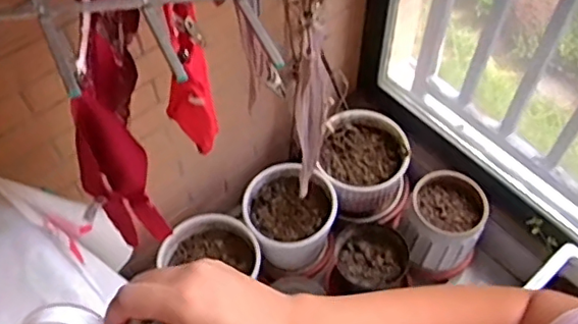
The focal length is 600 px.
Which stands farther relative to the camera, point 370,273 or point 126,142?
point 370,273

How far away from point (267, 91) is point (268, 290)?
47.04 inches

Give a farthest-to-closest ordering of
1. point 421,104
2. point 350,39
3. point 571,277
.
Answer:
point 421,104
point 350,39
point 571,277

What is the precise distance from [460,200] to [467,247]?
12.7 centimetres

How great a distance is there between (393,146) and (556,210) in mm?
435

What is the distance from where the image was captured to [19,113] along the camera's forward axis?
98.1cm

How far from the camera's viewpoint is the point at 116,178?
27.28 inches

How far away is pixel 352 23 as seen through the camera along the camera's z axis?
56.71 inches

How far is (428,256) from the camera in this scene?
1.51m

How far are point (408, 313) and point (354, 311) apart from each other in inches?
1.63

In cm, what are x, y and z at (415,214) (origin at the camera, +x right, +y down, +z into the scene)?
(30.8, 12.8, 143.9)

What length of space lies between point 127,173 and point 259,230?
0.76 metres

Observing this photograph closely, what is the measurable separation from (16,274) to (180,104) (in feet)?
0.87

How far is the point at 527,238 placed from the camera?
1.49 meters

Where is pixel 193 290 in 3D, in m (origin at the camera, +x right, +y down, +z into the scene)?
(-0.058, 0.078, 0.362)

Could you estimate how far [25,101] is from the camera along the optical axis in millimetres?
972

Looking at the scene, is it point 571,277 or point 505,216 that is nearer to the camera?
point 571,277

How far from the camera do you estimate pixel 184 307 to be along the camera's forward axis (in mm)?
357

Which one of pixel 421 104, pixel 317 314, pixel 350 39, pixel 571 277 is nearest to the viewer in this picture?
pixel 317 314

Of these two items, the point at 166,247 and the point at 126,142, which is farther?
the point at 166,247

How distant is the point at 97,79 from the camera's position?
656 mm

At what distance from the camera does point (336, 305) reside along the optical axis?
16.03 inches

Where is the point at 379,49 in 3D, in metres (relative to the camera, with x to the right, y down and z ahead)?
(0.240, -0.297, 1.564)
